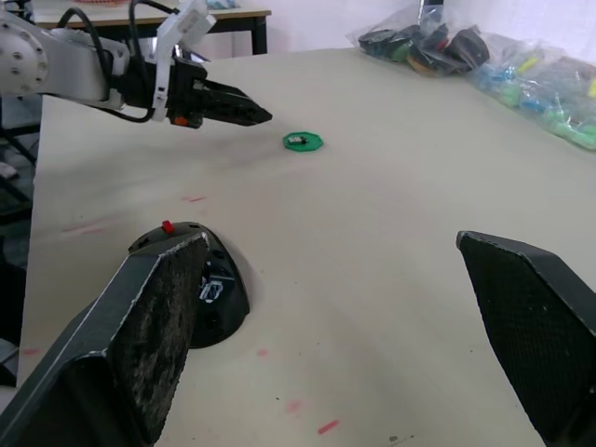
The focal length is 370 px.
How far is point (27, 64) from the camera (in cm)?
27.4
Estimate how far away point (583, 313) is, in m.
0.060
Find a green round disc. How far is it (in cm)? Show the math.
Location: (299, 142)
Opposite edges: (283, 142), (322, 142)
Apparent size = 322 - 283 = 39 px
True size: about 4.6 cm
Distance from the camera = focal length * true size / apparent size = 370 * 4.6 / 39 = 43.6 cm
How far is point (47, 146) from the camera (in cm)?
42.1
